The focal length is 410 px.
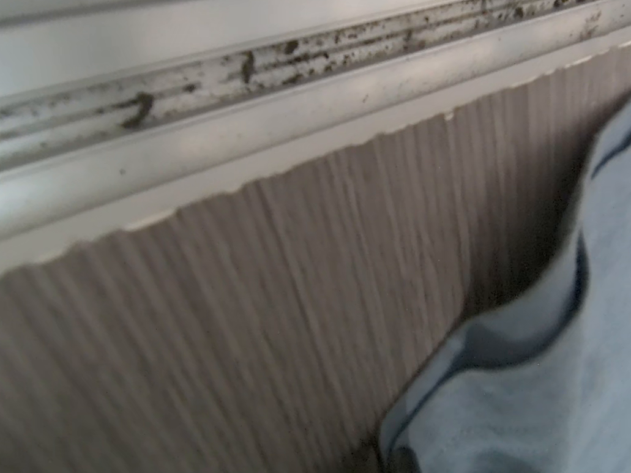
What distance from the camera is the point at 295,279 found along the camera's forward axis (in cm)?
7.6

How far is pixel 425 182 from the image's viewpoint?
82 mm

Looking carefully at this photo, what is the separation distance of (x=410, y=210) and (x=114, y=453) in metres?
0.065

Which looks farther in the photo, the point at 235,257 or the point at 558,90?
the point at 558,90

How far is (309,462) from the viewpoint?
89 millimetres

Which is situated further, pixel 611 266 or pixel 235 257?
pixel 611 266

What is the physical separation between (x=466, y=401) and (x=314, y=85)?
8.1 centimetres

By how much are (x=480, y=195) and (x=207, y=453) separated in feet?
0.243

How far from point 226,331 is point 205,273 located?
11 mm

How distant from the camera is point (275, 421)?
0.082 m

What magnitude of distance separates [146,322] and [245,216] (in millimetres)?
21

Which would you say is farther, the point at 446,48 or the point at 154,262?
the point at 446,48

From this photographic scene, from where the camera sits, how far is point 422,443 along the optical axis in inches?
3.96

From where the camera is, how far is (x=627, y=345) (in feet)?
0.384

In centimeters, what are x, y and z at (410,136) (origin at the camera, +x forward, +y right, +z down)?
(7.8, 1.9, -1.8)

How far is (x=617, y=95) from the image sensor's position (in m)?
0.097

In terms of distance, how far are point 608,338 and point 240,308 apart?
10.9 cm

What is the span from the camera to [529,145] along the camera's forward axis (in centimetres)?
9.2

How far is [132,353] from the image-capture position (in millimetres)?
68

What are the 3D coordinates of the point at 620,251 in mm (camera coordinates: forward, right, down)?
(104, 86, 4)

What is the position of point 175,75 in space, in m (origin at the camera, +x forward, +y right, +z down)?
(0.085, -0.026, -0.029)
